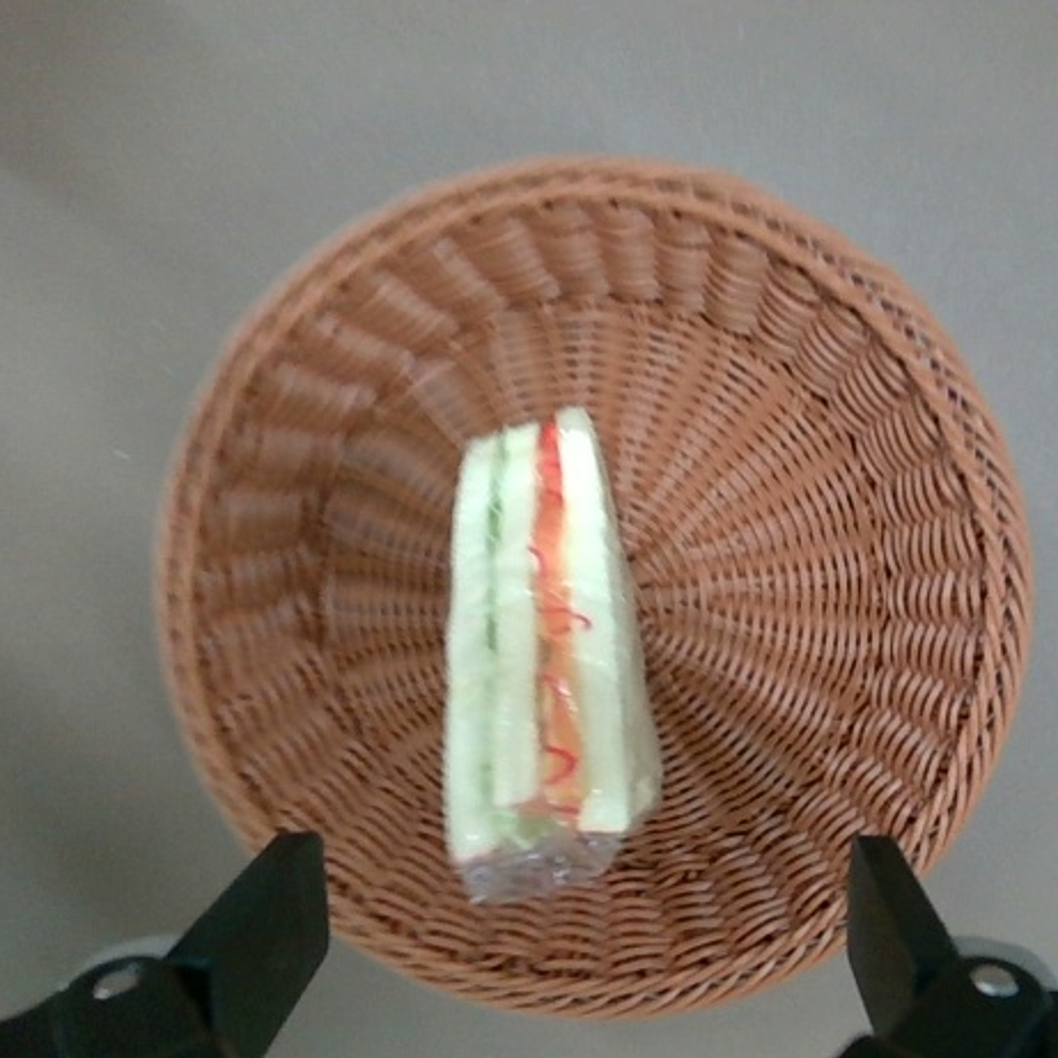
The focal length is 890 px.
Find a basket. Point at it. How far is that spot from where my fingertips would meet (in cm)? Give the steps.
Where the fingertips would meet: at (594, 848), depth ≈ 16.3 cm
Basket: at (825, 529), depth ≈ 34.1 cm
Ahead = object depth - fingertip depth = 34.1 - 16.3 = 17.8 cm
Right of the fingertips ≈ 7.5 cm
Down from the fingertips ≈ -6.5 cm
Distance = √(ahead² + right² + down²) = √(17.8² + 7.5² + (-6.5)²) = 20.4 cm
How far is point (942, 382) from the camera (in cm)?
28.8
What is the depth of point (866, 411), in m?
0.322
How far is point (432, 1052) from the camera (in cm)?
38.0
